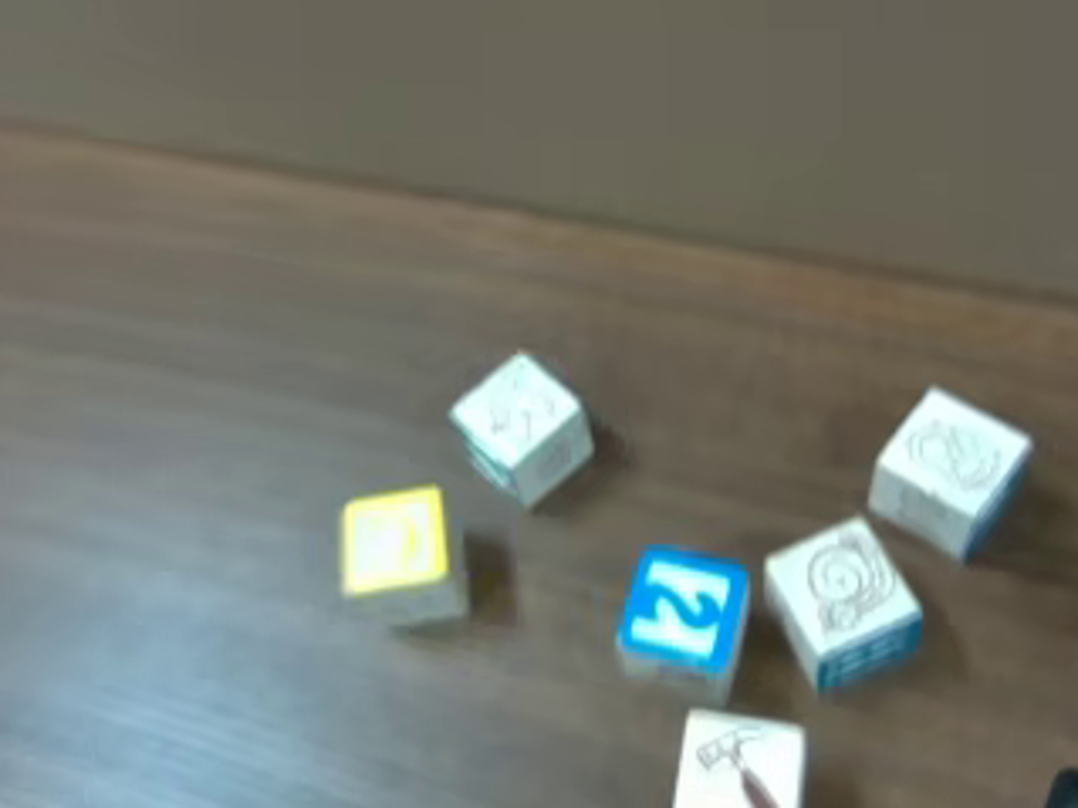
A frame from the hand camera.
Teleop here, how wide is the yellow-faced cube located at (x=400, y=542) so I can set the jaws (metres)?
Best guess: 0.034 metres.
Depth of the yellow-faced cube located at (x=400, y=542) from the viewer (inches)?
About 12.3 inches.
